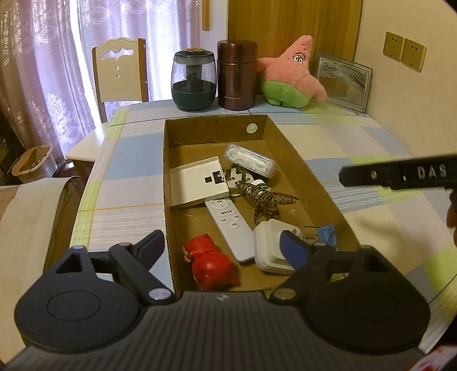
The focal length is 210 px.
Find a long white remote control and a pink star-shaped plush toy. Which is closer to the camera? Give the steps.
Long white remote control: pixel (228, 225), depth ~ 27.3 cm
Pink star-shaped plush toy: pixel (291, 74), depth ~ 50.4 cm
Compare the depths: 27.3 < 50.4
Closer: long white remote control
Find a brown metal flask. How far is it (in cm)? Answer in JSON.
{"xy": [236, 74], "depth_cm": 50.1}
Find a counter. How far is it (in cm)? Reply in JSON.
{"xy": [357, 143], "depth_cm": 46.9}
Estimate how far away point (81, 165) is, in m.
0.986
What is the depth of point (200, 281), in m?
0.204
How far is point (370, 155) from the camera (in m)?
0.435
